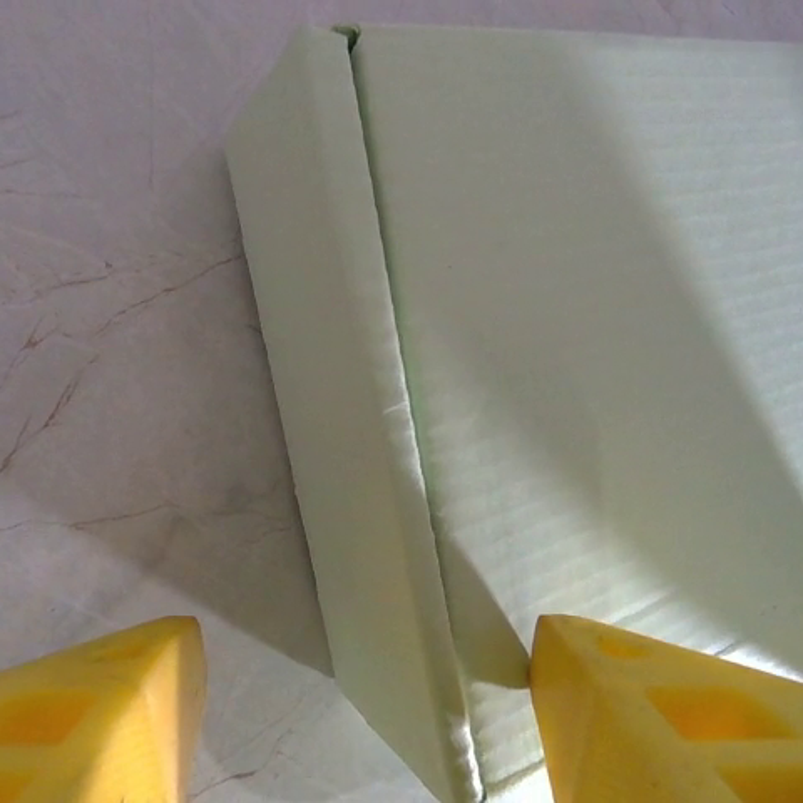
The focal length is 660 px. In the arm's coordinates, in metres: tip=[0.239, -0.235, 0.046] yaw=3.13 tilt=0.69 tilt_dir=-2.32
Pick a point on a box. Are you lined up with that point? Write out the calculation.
Box: pixel (589, 335)
Going straight down, the gripper lands at: (367, 652)
Gap right in the picture ≈ 0.032 m
Gap up in the picture ≈ 0.045 m
Picture right, in the arm's axes = (cos(yaw), sin(yaw)) = (cos(3.13), sin(3.13)) = (-1.000, 0.012)
Picture up, in the arm's axes = (-sin(yaw), cos(yaw)) = (-0.012, -1.000)
Move = gap right · picture right + gap up · picture up = 0.032 · (-1.000, 0.012) + 0.045 · (-0.012, -1.000) = (-0.033, -0.045) m
Target = tip + move = (0.239, -0.235) + (-0.033, -0.045) = (0.206, -0.280) m
Length of the move = √((-0.033)² + (-0.045)²) = 0.056 m
Lined up (within 0.02 m)? 0.056 ≥ 0.02, so no
